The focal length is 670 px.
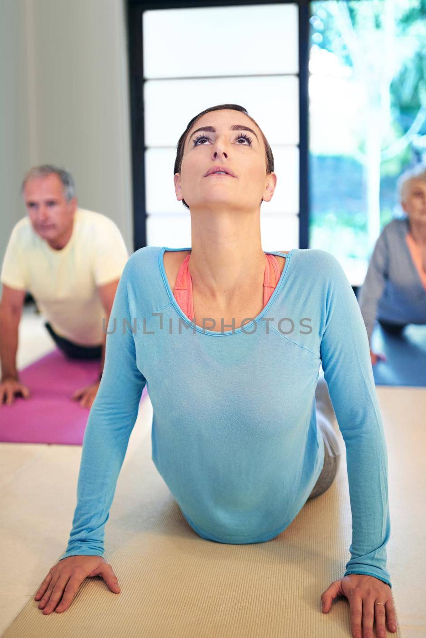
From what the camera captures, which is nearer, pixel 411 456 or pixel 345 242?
pixel 411 456

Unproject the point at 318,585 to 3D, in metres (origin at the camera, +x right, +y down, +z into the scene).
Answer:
(0.21, 0.52, 1.31)

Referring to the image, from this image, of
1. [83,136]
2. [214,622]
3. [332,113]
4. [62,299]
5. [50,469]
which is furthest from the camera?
[332,113]

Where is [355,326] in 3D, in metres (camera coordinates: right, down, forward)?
(0.26, 0.01, 1.21)

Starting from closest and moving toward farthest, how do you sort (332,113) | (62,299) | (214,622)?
1. (214,622)
2. (62,299)
3. (332,113)

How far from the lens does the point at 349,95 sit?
6.95 metres

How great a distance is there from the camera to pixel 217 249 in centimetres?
123

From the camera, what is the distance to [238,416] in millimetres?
1243

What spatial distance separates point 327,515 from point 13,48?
4.08 metres

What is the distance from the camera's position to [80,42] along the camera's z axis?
4731 mm

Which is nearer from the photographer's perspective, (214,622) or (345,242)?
(214,622)

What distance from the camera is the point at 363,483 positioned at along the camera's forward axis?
4.05ft

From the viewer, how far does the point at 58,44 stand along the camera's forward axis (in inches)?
187

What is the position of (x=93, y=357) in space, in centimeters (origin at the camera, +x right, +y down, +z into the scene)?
(-57, 18, 318)

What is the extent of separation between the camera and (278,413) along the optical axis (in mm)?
1239

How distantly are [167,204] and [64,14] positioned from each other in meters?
1.49

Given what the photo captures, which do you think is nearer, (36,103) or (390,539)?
(390,539)

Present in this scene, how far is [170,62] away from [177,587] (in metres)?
4.29

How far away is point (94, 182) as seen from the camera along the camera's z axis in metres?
4.83

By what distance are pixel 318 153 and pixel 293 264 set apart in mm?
6286

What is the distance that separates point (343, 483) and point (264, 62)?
12.3ft

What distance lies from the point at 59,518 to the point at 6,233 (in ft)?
10.7

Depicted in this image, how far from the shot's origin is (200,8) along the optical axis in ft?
15.6
